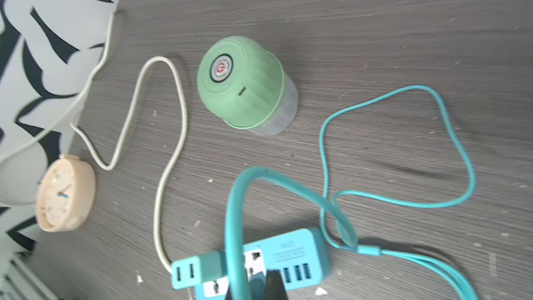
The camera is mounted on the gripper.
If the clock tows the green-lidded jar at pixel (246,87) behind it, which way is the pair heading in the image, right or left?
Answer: left
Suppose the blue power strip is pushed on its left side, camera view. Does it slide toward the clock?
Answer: no
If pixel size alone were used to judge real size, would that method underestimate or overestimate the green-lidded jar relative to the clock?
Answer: overestimate
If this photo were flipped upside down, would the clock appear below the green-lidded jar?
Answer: no
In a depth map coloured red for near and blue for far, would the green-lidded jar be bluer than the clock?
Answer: no
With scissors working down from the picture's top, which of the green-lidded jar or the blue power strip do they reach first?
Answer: the green-lidded jar
